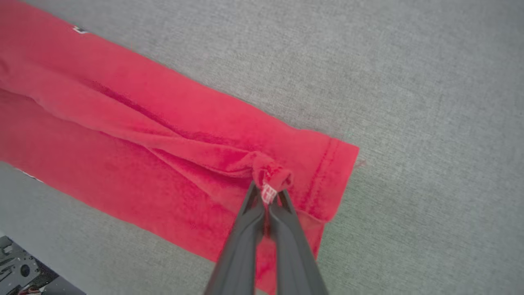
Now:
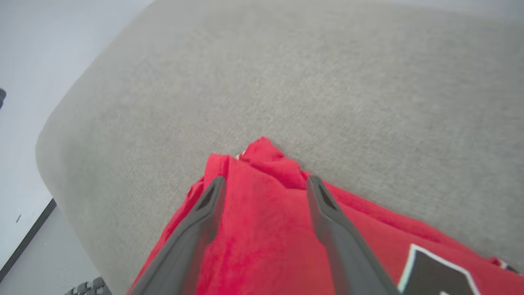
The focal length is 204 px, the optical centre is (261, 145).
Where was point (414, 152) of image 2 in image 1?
[255, 17]
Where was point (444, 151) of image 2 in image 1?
[281, 15]
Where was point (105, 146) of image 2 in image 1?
out of view
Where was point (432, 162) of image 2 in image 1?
[269, 25]
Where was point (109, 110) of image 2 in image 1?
out of view
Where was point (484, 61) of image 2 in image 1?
out of view
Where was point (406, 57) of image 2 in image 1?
out of view
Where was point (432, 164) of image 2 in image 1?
[270, 27]
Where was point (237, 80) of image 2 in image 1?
out of view
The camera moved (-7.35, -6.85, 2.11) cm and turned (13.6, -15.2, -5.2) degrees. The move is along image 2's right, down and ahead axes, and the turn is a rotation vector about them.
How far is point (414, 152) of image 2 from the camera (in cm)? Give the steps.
Same point in image 1: (255, 17)
Lens distortion: small
With the camera's turn undone = (255, 17) rotated by (-13.6, 15.2, 5.2) degrees = (317, 76)
Parallax in x = 317 - 414 = -97 px
Pixels from centre = 317 - 261 = 56 px
Depth = (focal length * move right - pixels from centre * move ahead) / parallax = (204 * (-7.35) - 56 * 2.11) / (-97) = (-1499.4 - 118.16) / (-97) = -1617.56 / (-97) = 16.7 cm
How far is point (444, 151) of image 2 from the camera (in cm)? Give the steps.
Same point in image 1: (281, 15)
Lens distortion: small
With the camera's turn undone = (281, 15) rotated by (-13.6, 15.2, 5.2) degrees = (342, 74)
Parallax in x = 342 - 444 = -102 px
Pixels from centre = 342 - 261 = 81 px
Depth = (focal length * move right - pixels from centre * move ahead) / parallax = (204 * (-7.35) - 81 * 2.11) / (-102) = (-1499.4 - 170.91) / (-102) = -1670.31 / (-102) = 16.4 cm
